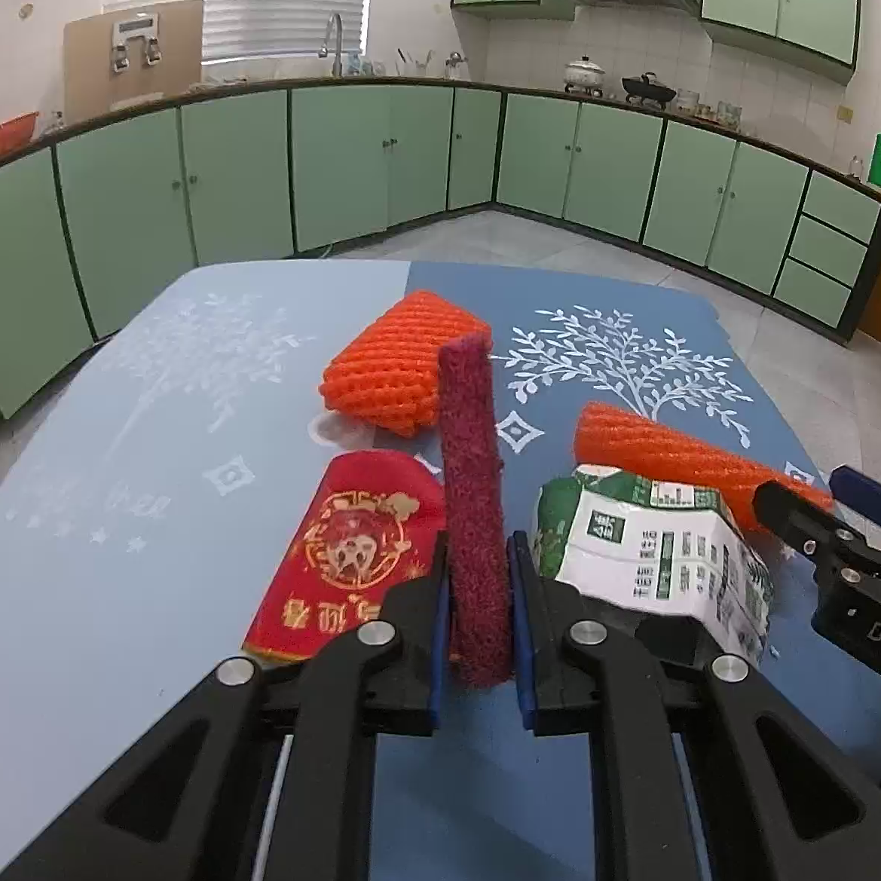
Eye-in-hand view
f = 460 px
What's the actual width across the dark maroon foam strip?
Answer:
0.011m
